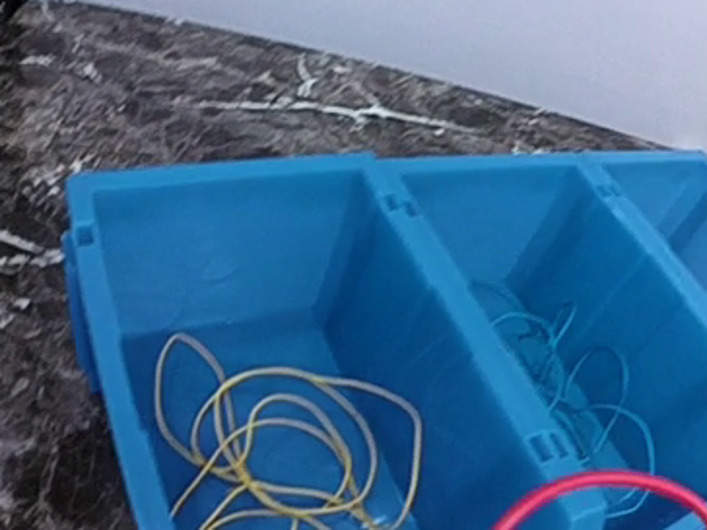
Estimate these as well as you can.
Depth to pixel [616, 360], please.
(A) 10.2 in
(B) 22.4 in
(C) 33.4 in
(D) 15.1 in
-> (D)
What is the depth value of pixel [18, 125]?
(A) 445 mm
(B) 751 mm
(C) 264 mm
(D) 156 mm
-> (A)
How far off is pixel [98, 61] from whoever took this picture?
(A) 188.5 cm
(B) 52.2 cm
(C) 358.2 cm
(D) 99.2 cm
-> (B)
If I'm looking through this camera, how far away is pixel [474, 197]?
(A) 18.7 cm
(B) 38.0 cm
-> (B)
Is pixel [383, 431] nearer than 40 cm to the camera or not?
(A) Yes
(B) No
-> (A)
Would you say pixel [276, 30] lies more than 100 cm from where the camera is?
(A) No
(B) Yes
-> (A)
